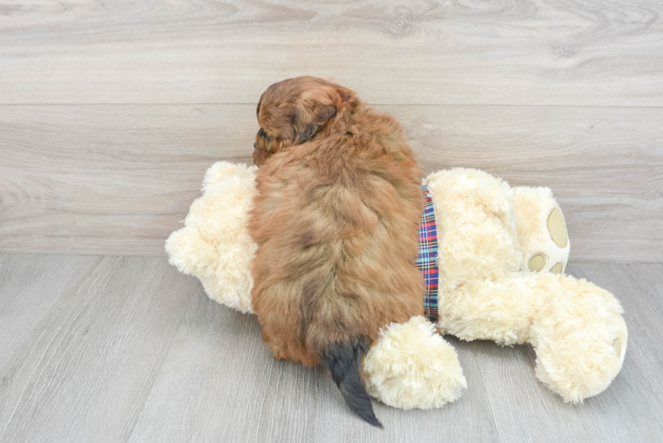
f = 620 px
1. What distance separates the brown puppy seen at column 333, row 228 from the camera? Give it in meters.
0.514
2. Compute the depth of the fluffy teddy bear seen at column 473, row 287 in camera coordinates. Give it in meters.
0.579
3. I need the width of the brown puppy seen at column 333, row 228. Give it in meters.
0.141
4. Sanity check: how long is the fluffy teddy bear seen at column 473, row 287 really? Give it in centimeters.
42.8
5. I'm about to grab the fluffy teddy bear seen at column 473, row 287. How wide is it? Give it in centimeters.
22.2
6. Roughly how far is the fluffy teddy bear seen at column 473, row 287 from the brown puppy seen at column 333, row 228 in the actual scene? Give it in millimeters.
157
